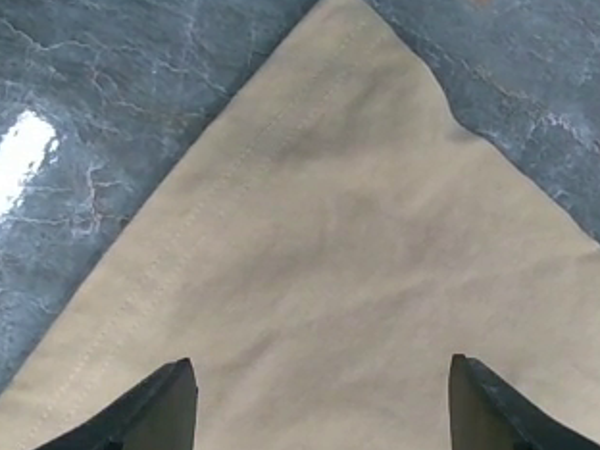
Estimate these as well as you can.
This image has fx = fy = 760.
**Need to know the nearer one: the surface at <102, 435> or the surface at <589, 162>. Tell me briefly.**
Going with the surface at <102, 435>.

**For the surface at <572, 295> and the surface at <170, 427>, which is farther from the camera? Answer in a sentence.**
The farther one is the surface at <572, 295>.

**What's the as-the-crow-flies distance from the surface at <54, 352> to the surface at <589, 162>? Answer in a sentence.**
The distance is about 0.191 metres.

**What is the depth value of the surface at <54, 352>? Tell me briefly.**
Somewhere near 0.235 metres.

**how far away is the surface at <485, 277> from the camera in this shot
Answer in a sentence.**
It's about 0.260 metres away.

**What distance separates the surface at <475, 227> from the camera? Answer in a sentence.**
The depth is 0.257 metres.

**Checking: how far is the surface at <485, 277> from the surface at <572, 295>? Tell me briefly.**
Roughly 0.035 metres.

